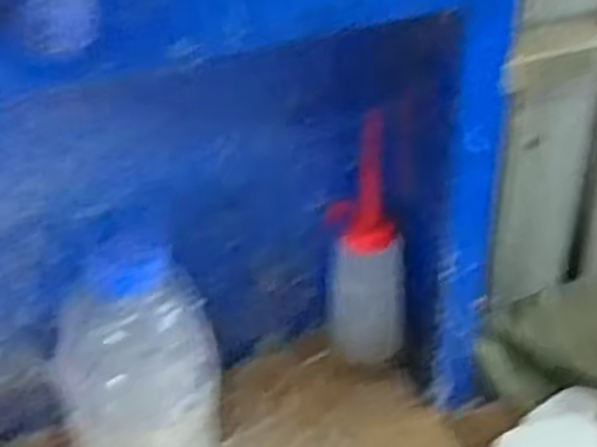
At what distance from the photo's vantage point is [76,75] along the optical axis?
42.7 centimetres

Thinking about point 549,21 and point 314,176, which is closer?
point 314,176

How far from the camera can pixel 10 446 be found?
671 millimetres

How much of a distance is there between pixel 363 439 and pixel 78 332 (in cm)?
20.9

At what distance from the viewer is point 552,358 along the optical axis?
0.742 metres

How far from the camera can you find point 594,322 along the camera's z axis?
2.373 feet

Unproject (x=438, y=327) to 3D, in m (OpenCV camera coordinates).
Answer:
(0.089, 0.067, 0.612)

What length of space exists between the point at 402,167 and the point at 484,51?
0.472 feet

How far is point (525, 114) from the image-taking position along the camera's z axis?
0.781 metres

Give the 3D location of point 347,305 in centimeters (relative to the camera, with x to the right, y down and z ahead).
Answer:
(3.5, 5.7, 67.2)

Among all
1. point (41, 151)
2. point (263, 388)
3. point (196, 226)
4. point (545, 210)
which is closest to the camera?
point (41, 151)

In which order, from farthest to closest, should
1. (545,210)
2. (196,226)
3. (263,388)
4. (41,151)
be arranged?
(545,210) > (263,388) > (196,226) > (41,151)

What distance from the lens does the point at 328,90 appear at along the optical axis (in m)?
0.570

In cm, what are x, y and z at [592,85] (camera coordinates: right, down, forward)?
(22.8, -10.8, 74.2)

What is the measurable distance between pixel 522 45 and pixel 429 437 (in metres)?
0.303

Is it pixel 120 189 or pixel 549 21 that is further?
pixel 549 21

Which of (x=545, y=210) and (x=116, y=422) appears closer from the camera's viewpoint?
(x=116, y=422)

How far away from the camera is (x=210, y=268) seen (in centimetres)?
63.2

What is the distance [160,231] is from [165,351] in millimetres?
87

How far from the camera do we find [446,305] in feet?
1.964

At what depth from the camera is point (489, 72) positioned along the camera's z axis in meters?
0.504

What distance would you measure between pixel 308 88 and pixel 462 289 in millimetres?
155

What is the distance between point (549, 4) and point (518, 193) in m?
0.172
